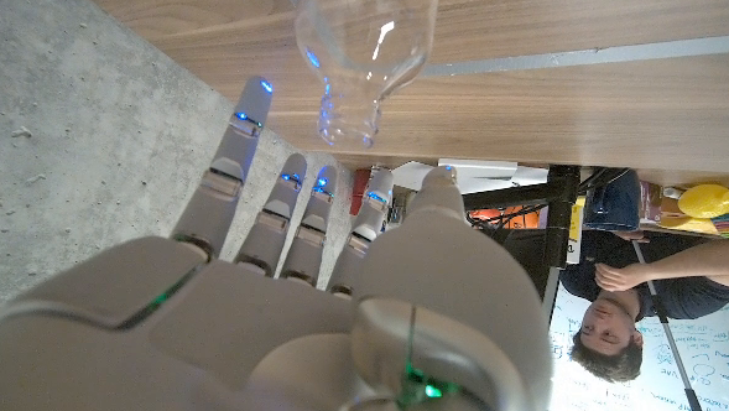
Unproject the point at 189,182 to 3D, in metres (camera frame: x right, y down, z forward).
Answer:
(-0.256, -0.031, 0.388)

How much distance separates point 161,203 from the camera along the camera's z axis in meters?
0.35

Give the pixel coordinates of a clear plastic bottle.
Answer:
(360, 42)

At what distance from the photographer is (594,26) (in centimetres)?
22.1

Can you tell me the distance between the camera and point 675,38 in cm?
22.3

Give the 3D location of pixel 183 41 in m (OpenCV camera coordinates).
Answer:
(-0.212, -0.177, 0.316)

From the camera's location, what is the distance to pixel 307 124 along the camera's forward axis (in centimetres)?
49.1

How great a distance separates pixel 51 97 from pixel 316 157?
1.555ft

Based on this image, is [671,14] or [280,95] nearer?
[671,14]

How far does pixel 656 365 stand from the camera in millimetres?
1450

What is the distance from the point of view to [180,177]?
0.37 meters

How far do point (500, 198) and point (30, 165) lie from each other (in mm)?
649

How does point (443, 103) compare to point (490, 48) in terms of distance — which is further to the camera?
point (443, 103)

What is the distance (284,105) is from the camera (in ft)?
1.44

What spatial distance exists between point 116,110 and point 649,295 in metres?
1.64

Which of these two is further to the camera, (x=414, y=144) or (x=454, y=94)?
(x=414, y=144)

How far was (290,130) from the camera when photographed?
0.53 m

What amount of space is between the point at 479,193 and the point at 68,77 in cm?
61.8
